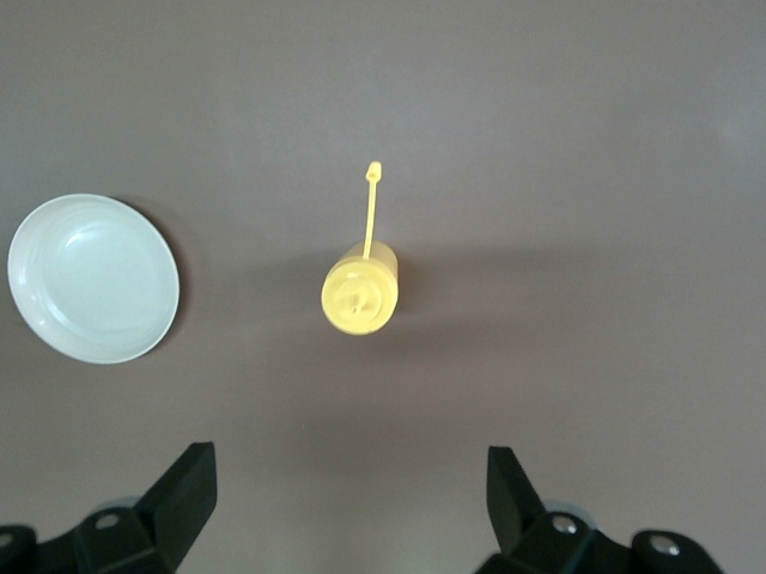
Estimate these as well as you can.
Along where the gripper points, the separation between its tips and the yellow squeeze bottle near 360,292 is 0.217 meters.
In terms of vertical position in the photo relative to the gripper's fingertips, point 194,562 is further down.
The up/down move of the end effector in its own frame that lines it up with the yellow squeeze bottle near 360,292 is 0.032 meters up.
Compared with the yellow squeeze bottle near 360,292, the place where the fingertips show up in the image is lower.
